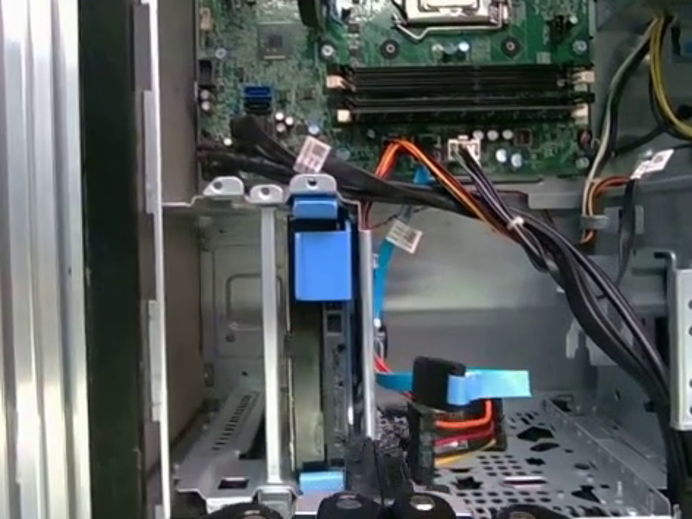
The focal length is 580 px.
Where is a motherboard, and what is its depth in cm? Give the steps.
Location: (376, 9)
Opposite edges: (198, 28), (590, 28)
Apparent size = 590 - 198 = 392 px
True size: about 24.3 cm
Distance = focal length * true size / apparent size = 580 * 24.3 / 392 = 36.0 cm
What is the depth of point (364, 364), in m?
0.231
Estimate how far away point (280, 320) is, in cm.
22.7
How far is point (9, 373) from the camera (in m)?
0.382
